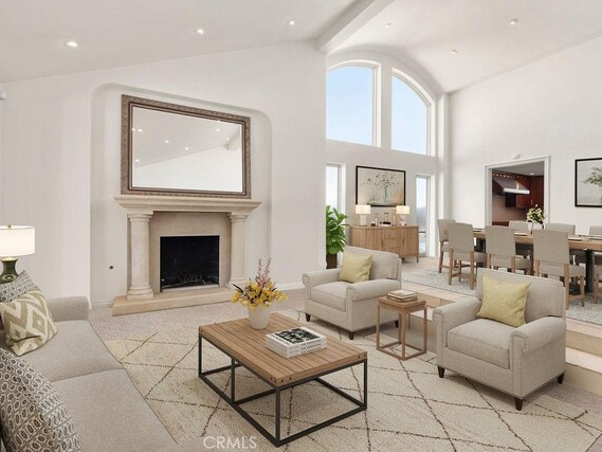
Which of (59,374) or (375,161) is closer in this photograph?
(59,374)

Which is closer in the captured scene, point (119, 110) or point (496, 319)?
point (496, 319)

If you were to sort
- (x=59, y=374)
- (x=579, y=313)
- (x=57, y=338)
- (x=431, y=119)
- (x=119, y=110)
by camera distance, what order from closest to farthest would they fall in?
1. (x=59, y=374)
2. (x=57, y=338)
3. (x=579, y=313)
4. (x=119, y=110)
5. (x=431, y=119)

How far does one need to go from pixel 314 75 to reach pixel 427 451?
19.1ft

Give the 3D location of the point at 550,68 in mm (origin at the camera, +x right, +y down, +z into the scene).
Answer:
(4706, -2970, 7083)

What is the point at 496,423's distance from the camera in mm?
2352

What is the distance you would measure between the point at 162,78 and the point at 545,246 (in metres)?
5.26

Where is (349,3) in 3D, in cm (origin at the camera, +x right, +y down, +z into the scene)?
(70, -319, 549)

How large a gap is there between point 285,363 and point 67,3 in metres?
3.22

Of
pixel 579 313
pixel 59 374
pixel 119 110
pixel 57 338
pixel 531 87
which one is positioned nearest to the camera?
pixel 59 374

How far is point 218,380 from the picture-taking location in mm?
2957

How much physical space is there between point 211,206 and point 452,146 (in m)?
6.53

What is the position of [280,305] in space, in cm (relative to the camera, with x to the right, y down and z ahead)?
(-27, 108, 523)

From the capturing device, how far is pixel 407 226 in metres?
8.20

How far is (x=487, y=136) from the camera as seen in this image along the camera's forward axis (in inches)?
330

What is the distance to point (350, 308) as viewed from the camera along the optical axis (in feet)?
12.5

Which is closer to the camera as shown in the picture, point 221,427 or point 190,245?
point 221,427

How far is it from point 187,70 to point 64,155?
1938 mm

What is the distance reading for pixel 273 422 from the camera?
240cm

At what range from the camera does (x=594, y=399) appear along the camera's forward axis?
266 cm

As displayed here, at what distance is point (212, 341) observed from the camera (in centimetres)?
278

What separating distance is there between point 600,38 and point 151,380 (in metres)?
8.30

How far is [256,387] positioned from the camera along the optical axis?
2.84 metres
